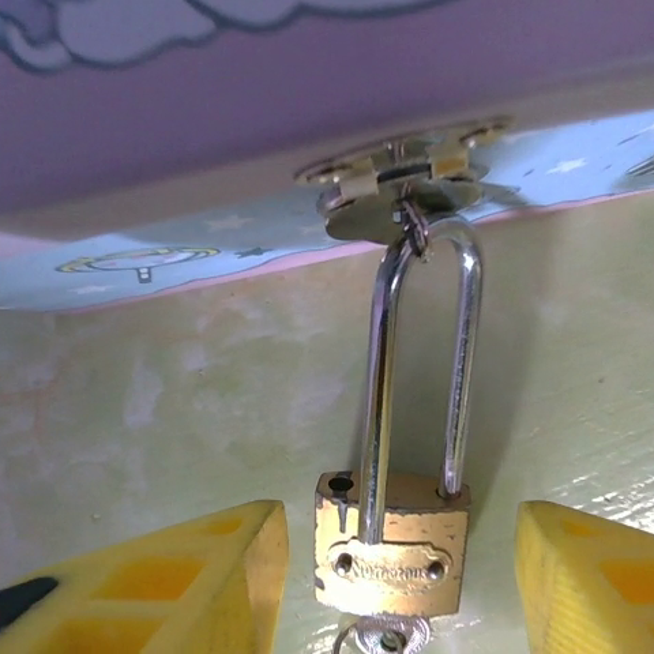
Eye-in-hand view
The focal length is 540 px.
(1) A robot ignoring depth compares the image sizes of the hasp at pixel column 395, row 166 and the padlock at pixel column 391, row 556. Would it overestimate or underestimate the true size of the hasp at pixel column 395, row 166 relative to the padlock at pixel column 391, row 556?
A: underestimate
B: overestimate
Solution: B: overestimate
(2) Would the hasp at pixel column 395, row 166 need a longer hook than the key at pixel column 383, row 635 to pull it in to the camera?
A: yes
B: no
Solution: B: no
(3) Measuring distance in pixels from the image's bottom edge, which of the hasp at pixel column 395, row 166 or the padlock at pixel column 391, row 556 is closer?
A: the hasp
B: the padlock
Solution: B: the padlock
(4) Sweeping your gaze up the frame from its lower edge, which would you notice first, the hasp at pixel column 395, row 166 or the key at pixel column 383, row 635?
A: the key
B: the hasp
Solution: A: the key
